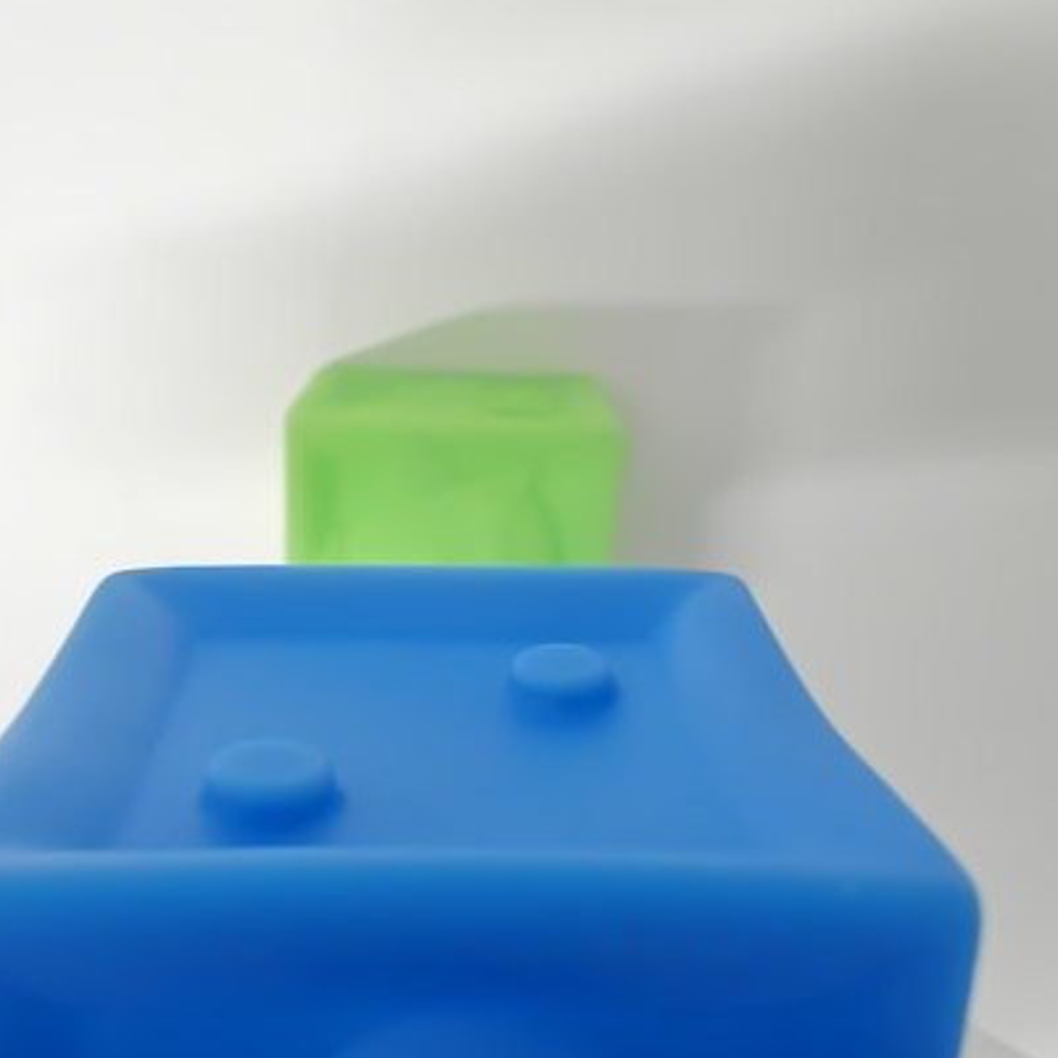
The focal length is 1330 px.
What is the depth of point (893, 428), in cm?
25.7
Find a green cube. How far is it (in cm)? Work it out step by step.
Location: (412, 463)
Edges: (288, 464), (621, 464)
Span in the image = 621 - 288 = 333 px
Physical span ≈ 5.2 cm
Depth = focal length · physical span / span in the image = 1330 · 5.2 / 333 = 20.8 cm
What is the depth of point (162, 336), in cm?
25.4
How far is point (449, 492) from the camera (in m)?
0.208
